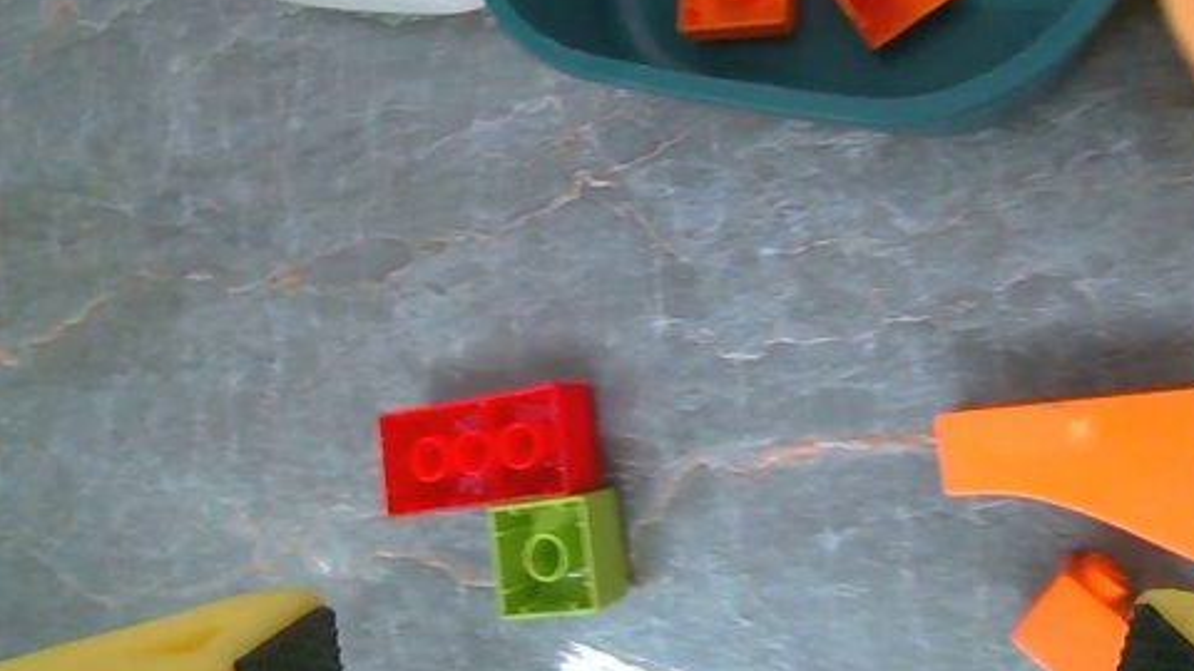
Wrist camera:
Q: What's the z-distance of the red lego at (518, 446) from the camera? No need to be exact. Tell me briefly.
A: 28 cm or so.
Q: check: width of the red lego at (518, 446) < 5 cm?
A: Yes
